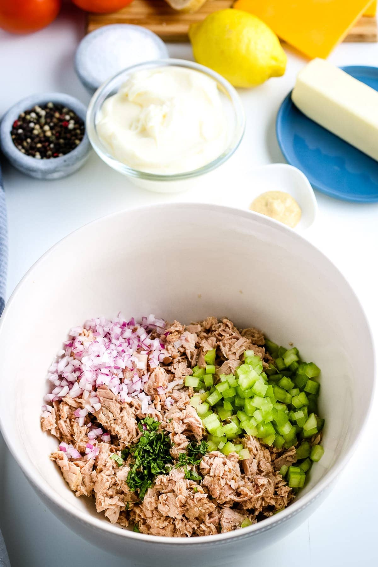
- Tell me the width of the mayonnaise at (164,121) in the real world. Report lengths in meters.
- about 0.097 m
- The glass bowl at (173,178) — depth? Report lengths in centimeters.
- about 56.2 cm
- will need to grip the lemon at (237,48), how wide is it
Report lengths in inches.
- about 2.1 in
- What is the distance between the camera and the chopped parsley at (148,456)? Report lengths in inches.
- about 18.1 in
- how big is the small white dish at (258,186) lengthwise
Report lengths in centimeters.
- about 10.2 cm
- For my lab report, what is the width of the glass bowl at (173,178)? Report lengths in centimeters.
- about 12.0 cm
